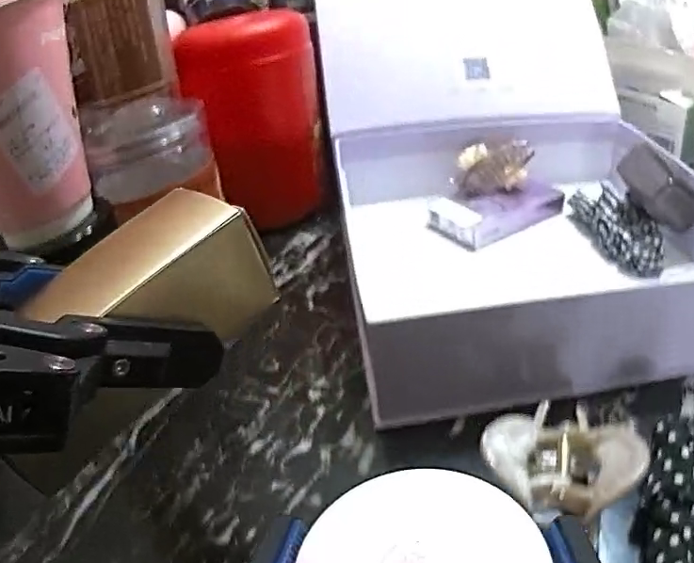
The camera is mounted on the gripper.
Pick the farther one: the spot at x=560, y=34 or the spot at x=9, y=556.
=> The spot at x=560, y=34.
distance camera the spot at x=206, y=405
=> Approx. 28.2 centimetres.
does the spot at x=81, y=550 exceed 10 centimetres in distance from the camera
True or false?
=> True.
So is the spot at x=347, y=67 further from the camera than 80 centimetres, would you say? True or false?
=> False.
